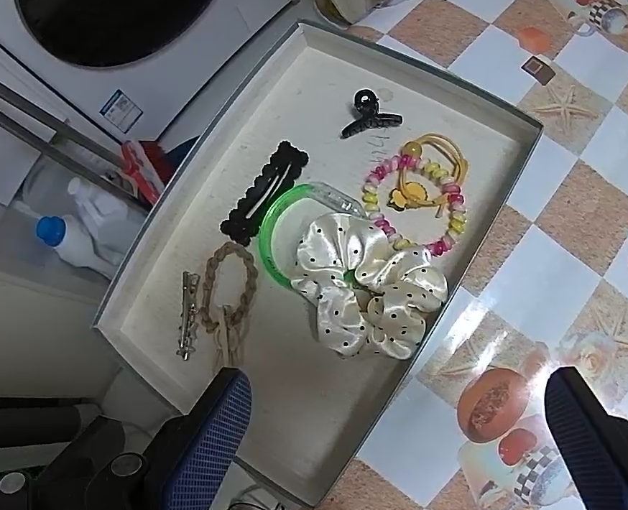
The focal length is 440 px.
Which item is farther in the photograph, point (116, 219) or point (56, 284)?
point (116, 219)

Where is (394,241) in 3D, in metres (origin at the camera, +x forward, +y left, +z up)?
(0.292, -0.054, 0.009)

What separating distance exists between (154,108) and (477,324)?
959mm

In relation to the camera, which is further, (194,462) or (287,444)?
(287,444)

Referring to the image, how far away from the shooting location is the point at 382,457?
272 millimetres

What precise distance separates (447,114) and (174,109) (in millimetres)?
903

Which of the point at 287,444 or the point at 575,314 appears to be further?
the point at 287,444

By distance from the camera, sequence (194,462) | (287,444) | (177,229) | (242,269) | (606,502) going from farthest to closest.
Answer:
1. (177,229)
2. (242,269)
3. (287,444)
4. (194,462)
5. (606,502)

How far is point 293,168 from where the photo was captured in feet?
1.046

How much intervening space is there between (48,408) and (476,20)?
1.042 meters

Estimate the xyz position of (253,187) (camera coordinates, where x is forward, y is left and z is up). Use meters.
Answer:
(0.330, 0.047, 0.051)

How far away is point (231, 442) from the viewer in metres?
0.105

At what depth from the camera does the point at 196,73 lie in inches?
40.01

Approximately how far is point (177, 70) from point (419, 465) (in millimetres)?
992

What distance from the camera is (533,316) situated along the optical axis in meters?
0.268

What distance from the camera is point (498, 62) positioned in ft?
1.035

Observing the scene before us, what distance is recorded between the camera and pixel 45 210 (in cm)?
88.1

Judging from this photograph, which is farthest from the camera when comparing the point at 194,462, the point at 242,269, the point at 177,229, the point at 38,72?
the point at 38,72

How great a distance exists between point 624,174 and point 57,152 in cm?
78.6

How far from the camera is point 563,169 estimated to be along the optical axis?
0.284 metres

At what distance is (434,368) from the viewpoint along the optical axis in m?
0.278

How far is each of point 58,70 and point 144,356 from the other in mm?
708

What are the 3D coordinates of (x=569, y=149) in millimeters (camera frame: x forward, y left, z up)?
(286, -189, 82)
